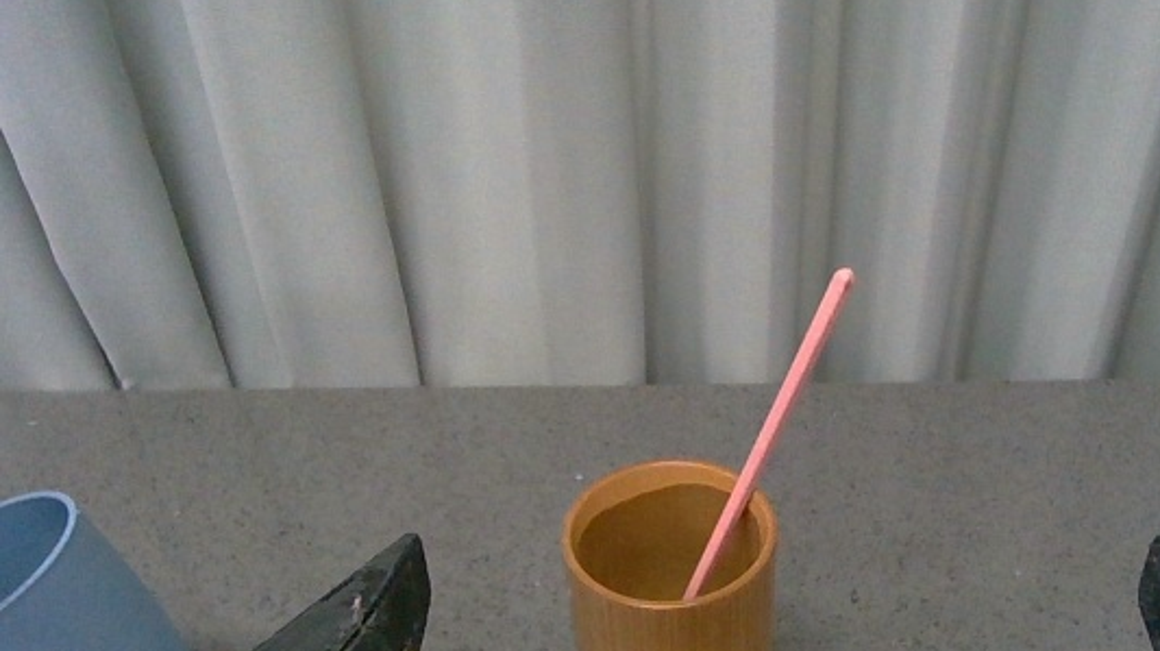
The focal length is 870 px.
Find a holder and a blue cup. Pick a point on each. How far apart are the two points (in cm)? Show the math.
Holder: pixel (671, 639), depth ≈ 30.5 cm
Blue cup: pixel (66, 625), depth ≈ 32.1 cm
Offset in the image plane ≈ 22.7 cm
Depth offset = 32.1 - 30.5 = 1.6 cm
Distance = √(offset in the image plane² + depth offset²) = √(22.7² + 1.6²) = 22.8 cm
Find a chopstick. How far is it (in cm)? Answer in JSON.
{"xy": [767, 438], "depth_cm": 33.0}
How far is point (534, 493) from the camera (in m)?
0.543
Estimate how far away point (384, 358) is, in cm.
63.6
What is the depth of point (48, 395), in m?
0.639
